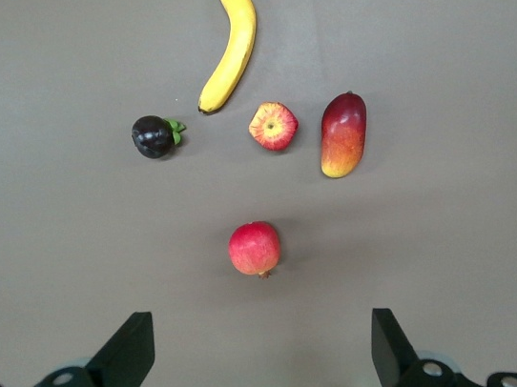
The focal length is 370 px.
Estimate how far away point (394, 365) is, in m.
0.12
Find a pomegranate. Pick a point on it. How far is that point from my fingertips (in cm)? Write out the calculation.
Where the fingertips would meet: pixel (264, 318), depth ≈ 16.4 cm
Pomegranate: pixel (254, 248), depth ≈ 53.2 cm
Ahead = object depth − fingertip depth = 53.2 − 16.4 = 36.8 cm
Right of the fingertips ≈ -3.8 cm
Down from the fingertips ≈ 3.8 cm
Straight-line distance = √(ahead² + right² + down²) = √(36.8² + (-3.8)² + 3.8²) = 37.2 cm
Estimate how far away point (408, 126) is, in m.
0.56
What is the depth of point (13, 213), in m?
0.60
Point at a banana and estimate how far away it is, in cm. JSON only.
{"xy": [239, 8], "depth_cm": 50.0}
